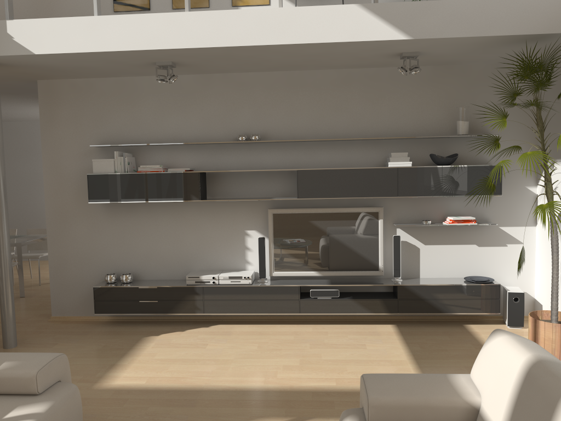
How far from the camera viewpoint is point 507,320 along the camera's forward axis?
4936mm

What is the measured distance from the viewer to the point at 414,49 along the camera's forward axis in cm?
433

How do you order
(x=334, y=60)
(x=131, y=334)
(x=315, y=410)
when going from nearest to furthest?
(x=315, y=410) → (x=334, y=60) → (x=131, y=334)

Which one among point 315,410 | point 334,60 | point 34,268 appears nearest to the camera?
point 315,410

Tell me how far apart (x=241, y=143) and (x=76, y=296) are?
256cm

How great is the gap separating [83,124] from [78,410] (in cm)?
342

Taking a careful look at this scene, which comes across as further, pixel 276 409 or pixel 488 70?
pixel 488 70

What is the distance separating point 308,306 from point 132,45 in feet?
9.85

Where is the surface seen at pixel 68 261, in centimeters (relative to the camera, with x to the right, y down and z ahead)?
(-240, 57, 550)

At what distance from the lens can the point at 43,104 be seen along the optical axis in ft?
17.6

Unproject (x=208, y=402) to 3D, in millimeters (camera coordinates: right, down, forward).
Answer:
(-519, 1378, 3498)

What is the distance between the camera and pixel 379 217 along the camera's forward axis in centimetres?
514

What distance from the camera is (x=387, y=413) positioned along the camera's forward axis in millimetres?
2281

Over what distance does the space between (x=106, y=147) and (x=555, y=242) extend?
4.56 meters

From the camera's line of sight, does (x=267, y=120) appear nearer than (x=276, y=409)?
No

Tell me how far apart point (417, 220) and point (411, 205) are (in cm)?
17

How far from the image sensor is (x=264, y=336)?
16.0 feet

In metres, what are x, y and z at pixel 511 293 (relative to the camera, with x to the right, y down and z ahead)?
(2.33, 0.83, 4.90)

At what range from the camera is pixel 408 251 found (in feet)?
17.2

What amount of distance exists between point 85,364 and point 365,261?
9.48 feet

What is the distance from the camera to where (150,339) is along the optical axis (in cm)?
486

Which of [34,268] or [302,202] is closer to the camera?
[302,202]

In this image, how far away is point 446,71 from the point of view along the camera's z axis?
5.05 meters
